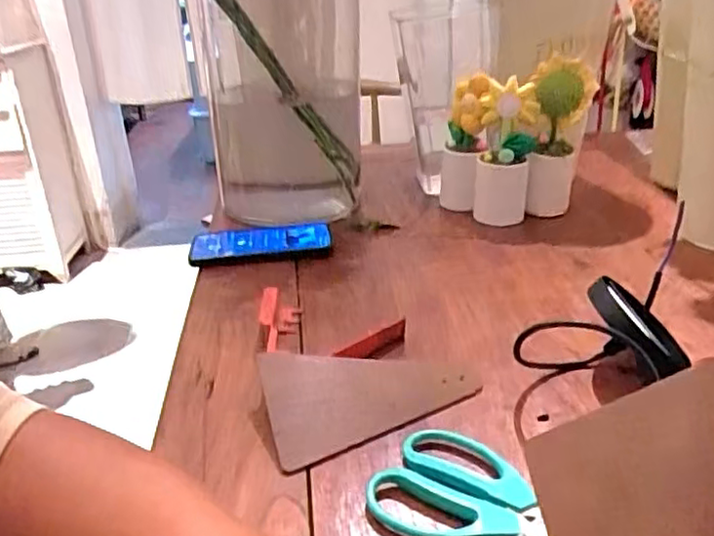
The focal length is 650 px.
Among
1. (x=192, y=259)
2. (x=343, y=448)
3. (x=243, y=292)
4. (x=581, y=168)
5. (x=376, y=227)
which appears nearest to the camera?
(x=343, y=448)

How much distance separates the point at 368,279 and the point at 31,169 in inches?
85.99

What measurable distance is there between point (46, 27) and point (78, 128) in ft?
1.245

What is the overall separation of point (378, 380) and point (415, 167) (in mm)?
600

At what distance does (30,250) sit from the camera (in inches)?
100.18

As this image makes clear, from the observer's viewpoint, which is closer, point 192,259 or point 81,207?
point 192,259

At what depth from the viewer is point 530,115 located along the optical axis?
2.550ft

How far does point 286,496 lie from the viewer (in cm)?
41.3

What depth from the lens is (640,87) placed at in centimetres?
166.0

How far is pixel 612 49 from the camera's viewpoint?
1467mm

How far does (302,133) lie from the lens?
84.0 cm

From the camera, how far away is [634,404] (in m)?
0.273

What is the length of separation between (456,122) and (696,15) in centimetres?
28.8

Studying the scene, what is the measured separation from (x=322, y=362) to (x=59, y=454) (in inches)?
7.78

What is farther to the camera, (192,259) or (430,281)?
(192,259)

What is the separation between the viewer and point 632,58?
1.548 meters

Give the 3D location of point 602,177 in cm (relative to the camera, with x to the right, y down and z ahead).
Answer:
(36.7, -13.6, 97.0)

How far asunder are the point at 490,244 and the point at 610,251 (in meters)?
0.134

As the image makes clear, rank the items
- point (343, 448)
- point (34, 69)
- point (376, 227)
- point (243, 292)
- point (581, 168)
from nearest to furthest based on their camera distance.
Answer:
point (343, 448) → point (243, 292) → point (376, 227) → point (581, 168) → point (34, 69)

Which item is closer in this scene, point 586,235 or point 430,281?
point 430,281

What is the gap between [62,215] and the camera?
2580mm

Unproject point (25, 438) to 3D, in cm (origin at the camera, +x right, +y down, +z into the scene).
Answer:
(-18.1, 9.4, 36.1)

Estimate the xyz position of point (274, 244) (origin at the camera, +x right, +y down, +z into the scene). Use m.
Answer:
(-0.094, -0.027, 0.750)
